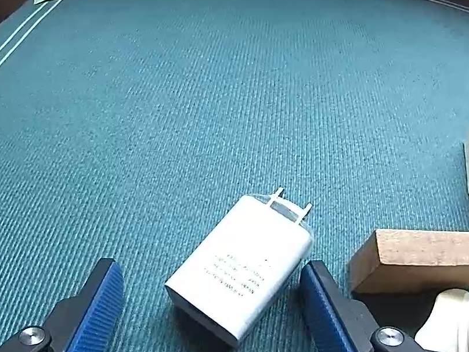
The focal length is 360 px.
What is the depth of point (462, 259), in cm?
9.8
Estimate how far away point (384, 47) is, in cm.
23.0
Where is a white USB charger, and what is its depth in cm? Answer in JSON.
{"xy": [245, 259], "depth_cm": 10.9}
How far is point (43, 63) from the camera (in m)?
0.220
